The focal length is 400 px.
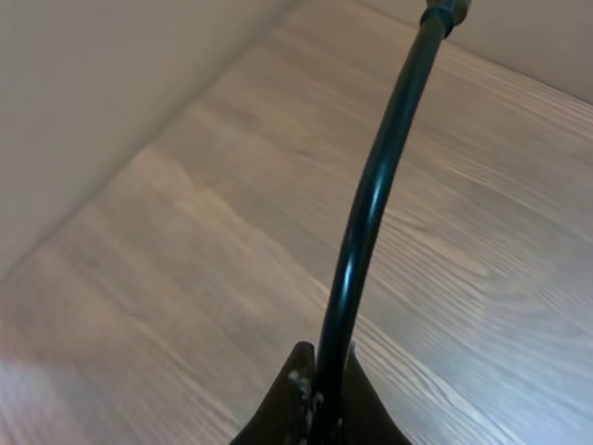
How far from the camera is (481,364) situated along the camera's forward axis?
0.379 metres

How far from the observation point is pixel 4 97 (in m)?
0.450

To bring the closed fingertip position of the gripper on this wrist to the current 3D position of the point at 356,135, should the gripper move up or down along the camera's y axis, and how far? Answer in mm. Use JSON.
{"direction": "up", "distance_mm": 149}

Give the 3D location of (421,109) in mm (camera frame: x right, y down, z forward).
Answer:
(166, -150, 519)

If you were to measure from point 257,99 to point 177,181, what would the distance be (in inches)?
6.47

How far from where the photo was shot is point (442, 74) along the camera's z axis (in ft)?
1.759

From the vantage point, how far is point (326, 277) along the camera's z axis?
1.483 ft

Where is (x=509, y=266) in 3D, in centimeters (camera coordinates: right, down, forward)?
(22.8, 4.7, 41.0)

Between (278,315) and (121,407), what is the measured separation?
19.4cm

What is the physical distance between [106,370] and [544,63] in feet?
2.091

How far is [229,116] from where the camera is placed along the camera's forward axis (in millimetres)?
587

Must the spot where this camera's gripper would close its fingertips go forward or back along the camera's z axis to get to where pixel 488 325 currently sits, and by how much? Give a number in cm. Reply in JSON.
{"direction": "forward", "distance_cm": 29.6}

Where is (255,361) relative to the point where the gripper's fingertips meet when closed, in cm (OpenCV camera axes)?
(-5.0, 11.4, 33.7)

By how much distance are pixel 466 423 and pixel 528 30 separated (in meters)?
0.448

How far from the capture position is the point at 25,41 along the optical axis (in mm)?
436

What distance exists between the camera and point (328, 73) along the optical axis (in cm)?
58.2

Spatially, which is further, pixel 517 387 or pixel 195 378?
pixel 195 378

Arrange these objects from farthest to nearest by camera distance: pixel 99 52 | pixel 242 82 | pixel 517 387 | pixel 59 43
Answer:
pixel 242 82, pixel 99 52, pixel 59 43, pixel 517 387

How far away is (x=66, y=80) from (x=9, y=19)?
7.8cm

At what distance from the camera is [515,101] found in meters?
0.493

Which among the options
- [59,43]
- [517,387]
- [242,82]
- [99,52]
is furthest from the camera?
[242,82]

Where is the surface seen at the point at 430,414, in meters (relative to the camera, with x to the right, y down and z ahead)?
(0.128, 0.183, 0.372)

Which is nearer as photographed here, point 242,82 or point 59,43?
point 59,43

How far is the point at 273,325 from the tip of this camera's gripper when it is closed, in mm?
359

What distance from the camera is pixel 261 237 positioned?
0.492m

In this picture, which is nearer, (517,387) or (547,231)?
(517,387)

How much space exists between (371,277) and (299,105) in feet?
0.888
